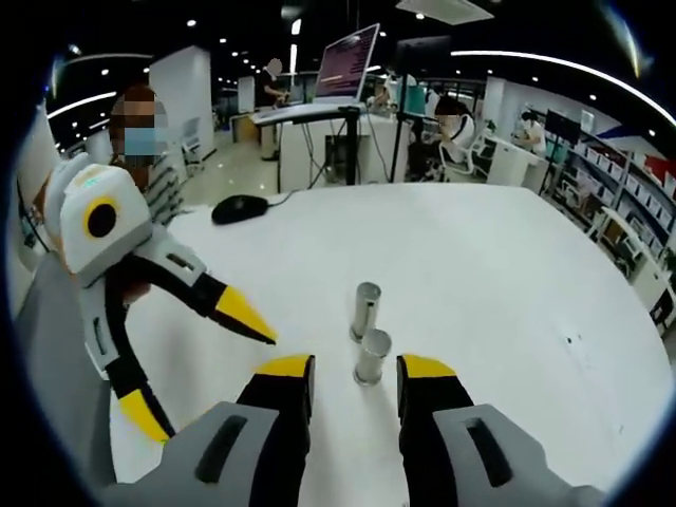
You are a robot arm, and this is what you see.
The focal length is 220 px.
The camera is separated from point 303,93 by 384.3 cm.
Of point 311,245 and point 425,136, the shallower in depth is point 311,245.
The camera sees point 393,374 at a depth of 18.1 cm.
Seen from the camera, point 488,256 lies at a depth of 31.8 cm.
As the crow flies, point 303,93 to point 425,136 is 338.1 cm.
